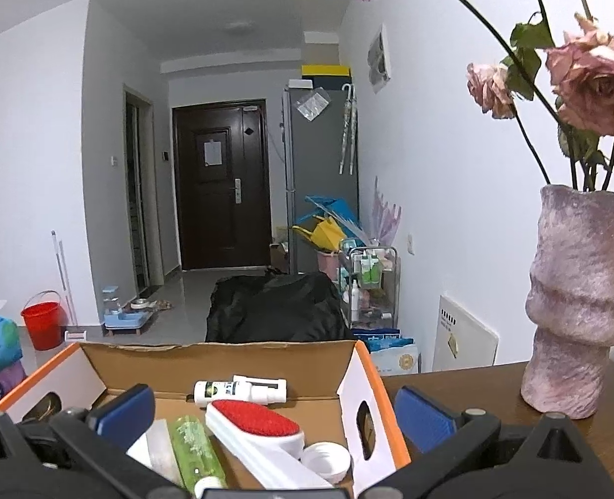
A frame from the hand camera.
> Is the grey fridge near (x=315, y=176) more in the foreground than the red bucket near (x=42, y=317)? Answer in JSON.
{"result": false}
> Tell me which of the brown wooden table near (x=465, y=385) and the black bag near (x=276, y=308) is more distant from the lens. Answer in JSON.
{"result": "black bag"}
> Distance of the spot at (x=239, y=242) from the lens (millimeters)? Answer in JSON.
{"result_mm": 4614}
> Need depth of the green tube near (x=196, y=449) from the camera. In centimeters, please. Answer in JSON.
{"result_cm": 25.2}
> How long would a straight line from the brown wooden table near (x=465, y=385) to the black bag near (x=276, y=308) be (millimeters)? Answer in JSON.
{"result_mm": 1043}
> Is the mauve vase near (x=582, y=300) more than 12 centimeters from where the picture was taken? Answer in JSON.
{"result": true}
